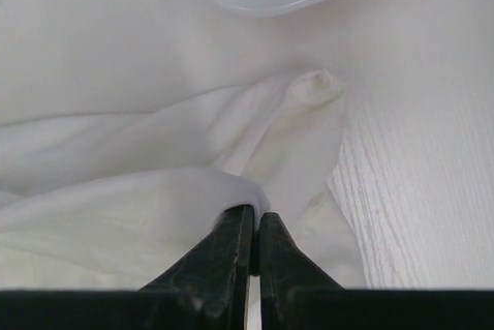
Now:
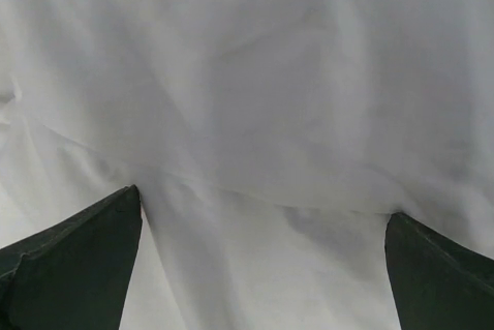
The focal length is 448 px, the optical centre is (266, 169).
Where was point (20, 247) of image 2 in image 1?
on the gripper
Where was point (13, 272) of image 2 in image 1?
on the gripper
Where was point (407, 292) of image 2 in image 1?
on the gripper
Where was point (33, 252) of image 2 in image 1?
on the gripper
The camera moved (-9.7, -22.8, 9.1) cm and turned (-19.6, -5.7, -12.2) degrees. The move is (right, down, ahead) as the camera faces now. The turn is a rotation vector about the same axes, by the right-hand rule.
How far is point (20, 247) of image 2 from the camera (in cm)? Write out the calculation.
Match in image 1: it moves with the camera, so can't triangulate
Depth by eye ≈ 10.4 cm
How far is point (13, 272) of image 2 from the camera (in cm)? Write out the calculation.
Match in image 1: it moves with the camera, so can't triangulate
Depth by eye ≈ 8.5 cm
